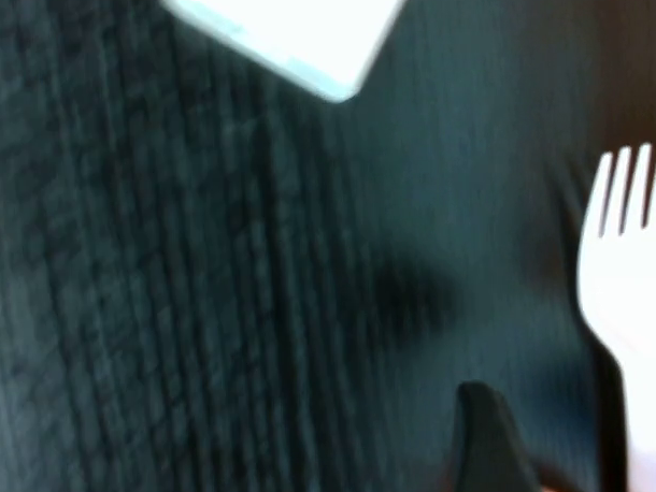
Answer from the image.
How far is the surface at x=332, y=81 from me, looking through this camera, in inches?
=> About 5.3 inches.
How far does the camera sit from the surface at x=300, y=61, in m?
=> About 0.131 meters from the camera.
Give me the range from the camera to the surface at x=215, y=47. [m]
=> 0.127 meters from the camera.
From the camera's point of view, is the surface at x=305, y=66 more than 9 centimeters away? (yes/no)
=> Yes
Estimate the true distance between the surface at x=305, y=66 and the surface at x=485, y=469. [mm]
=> It comes to 85 millimeters.
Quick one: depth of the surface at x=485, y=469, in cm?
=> Approximately 8.4 centimeters.
